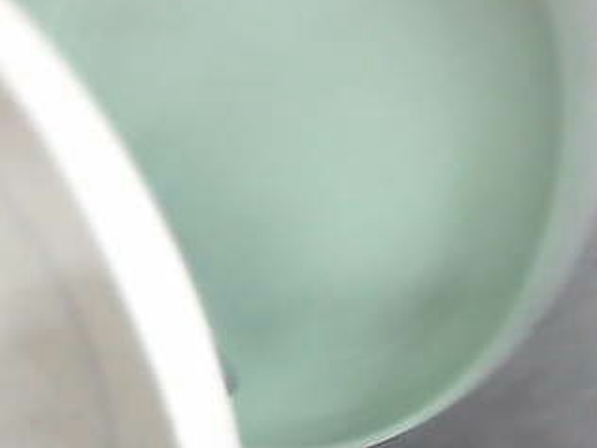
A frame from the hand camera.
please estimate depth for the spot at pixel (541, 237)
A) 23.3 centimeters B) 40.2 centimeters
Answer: A) 23.3 centimeters
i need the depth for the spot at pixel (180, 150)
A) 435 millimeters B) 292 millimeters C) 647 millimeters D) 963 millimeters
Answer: B) 292 millimeters
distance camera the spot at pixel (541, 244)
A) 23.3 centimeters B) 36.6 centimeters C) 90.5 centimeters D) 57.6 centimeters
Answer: A) 23.3 centimeters
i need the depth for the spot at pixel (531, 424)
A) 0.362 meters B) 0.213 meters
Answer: A) 0.362 meters
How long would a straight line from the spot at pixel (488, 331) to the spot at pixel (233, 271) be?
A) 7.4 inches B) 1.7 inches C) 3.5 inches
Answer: C) 3.5 inches
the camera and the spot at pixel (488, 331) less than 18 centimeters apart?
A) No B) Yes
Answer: A) No
